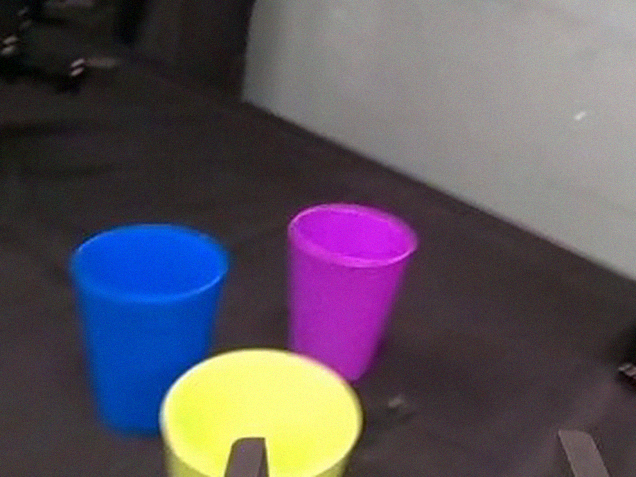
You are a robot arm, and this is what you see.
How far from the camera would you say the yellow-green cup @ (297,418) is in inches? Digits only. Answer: 10.6
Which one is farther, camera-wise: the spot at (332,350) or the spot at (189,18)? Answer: spot at (189,18)
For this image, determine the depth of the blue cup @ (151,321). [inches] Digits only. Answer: 11.5
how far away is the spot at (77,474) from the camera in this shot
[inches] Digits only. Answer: 12.1
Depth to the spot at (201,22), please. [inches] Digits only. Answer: 40.0
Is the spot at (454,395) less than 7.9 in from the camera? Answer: no
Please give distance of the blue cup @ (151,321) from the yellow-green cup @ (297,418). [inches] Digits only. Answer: 2.8
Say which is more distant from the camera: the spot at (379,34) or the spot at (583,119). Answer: spot at (379,34)
